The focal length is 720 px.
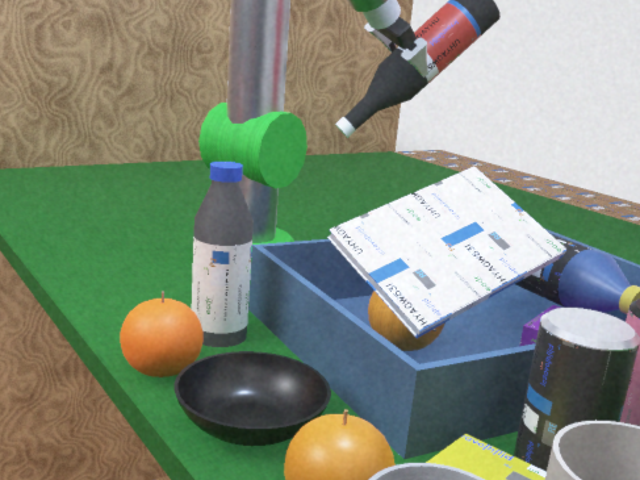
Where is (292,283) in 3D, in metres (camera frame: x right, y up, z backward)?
(-0.027, -0.042, -0.691)

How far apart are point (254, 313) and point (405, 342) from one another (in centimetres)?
17.8

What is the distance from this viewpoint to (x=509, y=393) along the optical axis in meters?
0.578

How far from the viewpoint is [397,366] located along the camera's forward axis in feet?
1.782

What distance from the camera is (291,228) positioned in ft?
3.647

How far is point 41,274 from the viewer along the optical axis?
0.838 m

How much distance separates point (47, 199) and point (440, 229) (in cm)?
70.3

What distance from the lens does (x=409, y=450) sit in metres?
0.543

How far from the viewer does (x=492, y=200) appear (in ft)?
2.520

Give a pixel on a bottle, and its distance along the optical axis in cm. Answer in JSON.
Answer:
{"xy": [222, 258], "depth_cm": 66.9}

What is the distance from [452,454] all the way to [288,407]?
14.7cm

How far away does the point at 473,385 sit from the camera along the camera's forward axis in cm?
55.5

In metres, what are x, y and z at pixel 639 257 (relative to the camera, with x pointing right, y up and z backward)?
(0.489, -0.027, -1.124)

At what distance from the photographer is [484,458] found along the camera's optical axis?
0.502 m

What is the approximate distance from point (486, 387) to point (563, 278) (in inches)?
9.87

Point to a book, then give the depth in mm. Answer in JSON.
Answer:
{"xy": [444, 249], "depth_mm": 710}
